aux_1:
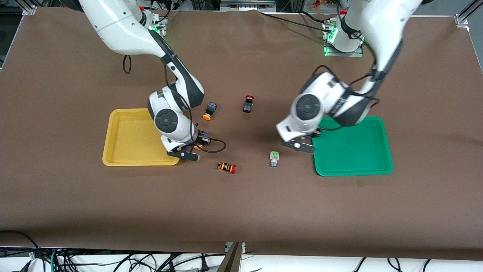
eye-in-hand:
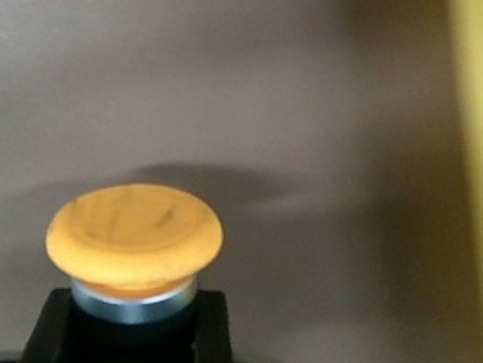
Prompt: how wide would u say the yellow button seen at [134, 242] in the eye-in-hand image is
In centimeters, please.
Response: 3.8 cm wide.

